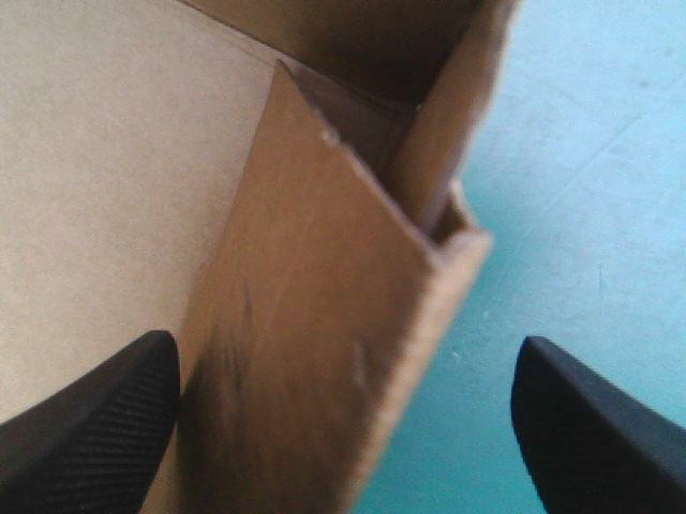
how far behind point (210, 387), depth-wise, is point (583, 172)?
(A) 1.7 centimeters
(B) 3.4 centimeters
B
how far point (583, 172) from point (25, 183)
(A) 16.3 centimeters
(B) 10.3 centimeters
A
How far into the scene is point (619, 217), counting from the camera?
(A) 15.1 centimeters
(B) 7.0 centimeters
A
How far from point (95, 247) is point (97, 92)?
(A) 3.1 centimeters
(B) 4.7 centimeters
B
For the log: distance between point (87, 56) and point (210, 387)?
(A) 2.4 centimeters
(B) 20.3 centimeters
(C) 10.0 centimeters
(D) 4.9 centimeters
C
